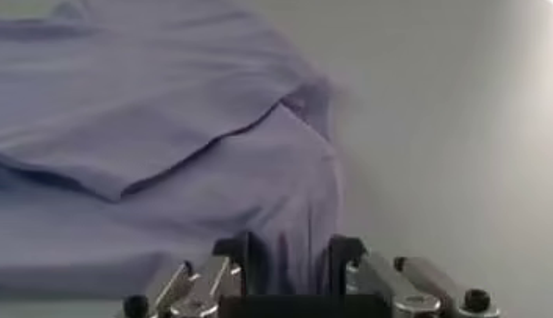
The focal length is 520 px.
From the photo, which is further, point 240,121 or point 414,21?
point 414,21

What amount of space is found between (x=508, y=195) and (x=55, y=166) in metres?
0.244

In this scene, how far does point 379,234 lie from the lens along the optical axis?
0.259 metres

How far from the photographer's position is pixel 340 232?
0.848 feet

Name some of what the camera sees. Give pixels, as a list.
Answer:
- lavender hem [295, 243]

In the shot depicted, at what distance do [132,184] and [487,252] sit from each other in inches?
7.06

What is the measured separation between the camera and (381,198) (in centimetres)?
28.0

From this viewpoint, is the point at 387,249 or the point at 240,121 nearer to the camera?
the point at 387,249

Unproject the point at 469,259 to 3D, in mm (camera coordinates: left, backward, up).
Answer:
(-91, -247, -47)

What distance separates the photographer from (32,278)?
0.225m

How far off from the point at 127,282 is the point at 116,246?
2.0 cm

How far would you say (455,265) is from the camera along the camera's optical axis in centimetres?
24.3

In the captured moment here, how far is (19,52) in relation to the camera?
40.6 centimetres

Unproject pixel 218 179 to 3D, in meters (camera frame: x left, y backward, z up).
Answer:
(0.031, -0.280, -0.011)

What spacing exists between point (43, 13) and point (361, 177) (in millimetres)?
348

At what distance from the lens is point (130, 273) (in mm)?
250

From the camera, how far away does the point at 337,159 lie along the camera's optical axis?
0.991ft

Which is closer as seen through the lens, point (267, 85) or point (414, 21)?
point (267, 85)
